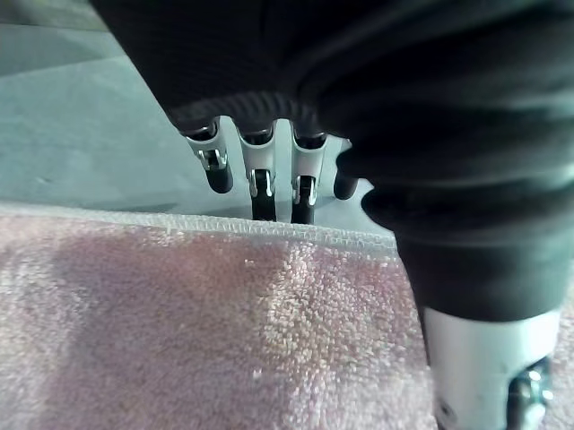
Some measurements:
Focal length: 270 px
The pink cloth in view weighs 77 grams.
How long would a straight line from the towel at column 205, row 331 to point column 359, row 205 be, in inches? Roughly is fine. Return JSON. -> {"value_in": 4}
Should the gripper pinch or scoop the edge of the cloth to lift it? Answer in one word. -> Pinch
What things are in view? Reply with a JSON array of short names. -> ["robot hand", "pink towel", "grey surface"]
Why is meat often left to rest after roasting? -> Resting lets the juices settle back through the meat so it stays moist when cut.
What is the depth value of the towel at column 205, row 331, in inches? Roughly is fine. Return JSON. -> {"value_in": 5}
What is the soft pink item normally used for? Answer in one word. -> Drying
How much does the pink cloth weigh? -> 77 grams
